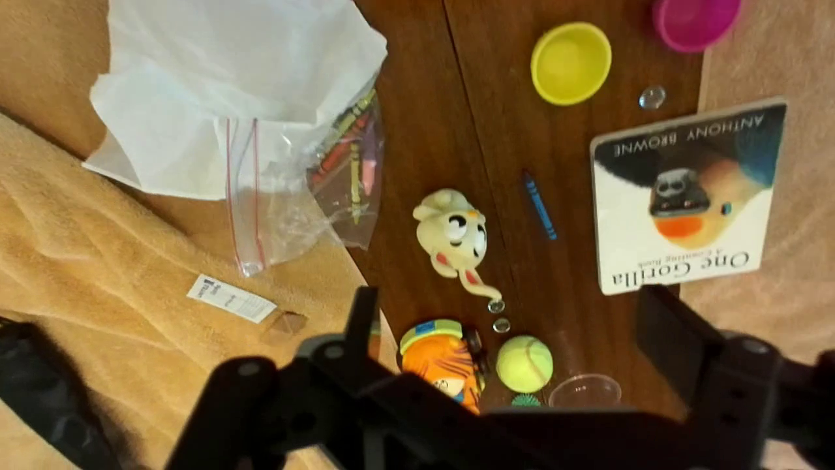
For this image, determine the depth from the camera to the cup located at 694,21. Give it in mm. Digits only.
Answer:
362
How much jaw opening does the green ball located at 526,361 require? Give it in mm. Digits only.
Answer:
61
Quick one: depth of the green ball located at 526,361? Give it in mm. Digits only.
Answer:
515
